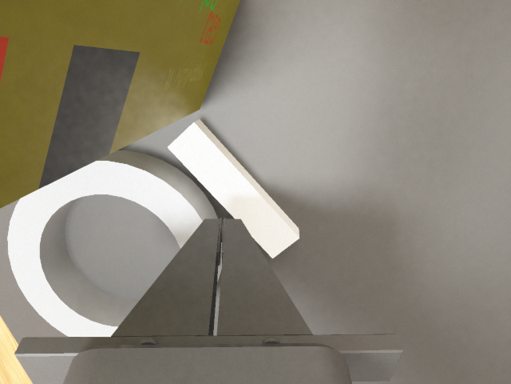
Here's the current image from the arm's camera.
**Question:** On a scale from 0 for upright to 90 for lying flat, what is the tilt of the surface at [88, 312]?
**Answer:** 0 deg.

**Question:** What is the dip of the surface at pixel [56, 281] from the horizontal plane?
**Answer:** 90 deg.

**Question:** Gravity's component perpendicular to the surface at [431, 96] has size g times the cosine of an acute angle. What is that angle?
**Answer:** 0 deg.

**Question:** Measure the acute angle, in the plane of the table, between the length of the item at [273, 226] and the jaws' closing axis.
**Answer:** 48 deg.

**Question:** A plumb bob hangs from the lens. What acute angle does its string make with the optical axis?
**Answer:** 18 deg.

